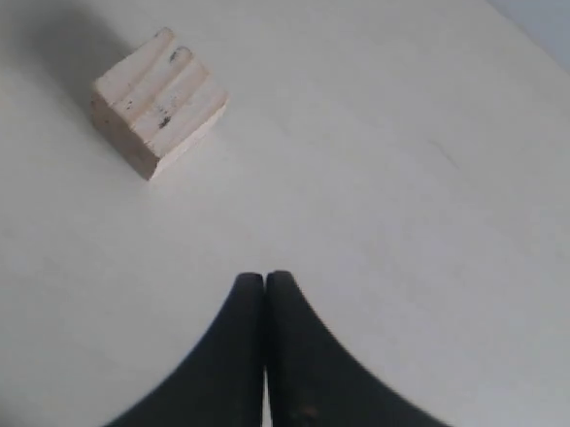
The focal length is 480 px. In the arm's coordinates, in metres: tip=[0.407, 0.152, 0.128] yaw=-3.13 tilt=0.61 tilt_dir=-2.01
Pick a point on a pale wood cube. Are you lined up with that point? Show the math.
Pale wood cube: at (157, 101)
Where the gripper would land if lowered straight down: (174, 284)
Gap right in the image ≈ -0.019 m
Gap up in the image ≈ 0.087 m
Image right, in the arm's axes = (cos(yaw), sin(yaw)) = (cos(-3.13), sin(-3.13)) = (-1.000, -0.012)
Image up, in the arm's axes = (-sin(yaw), cos(yaw)) = (0.012, -1.000)
Move = gap right × image right + gap up × image up = -0.019 × (-1.000, -0.012) + 0.087 × (0.012, -1.000) = (0.020, -0.087) m
Target = tip + move = (0.407, 0.152) + (0.020, -0.087) = (0.427, 0.065) m
Length of the move = √(0.020² + (-0.087)²) = 0.089 m
Lined up (within 0.02 m)? 0.089 ≥ 0.02, so no
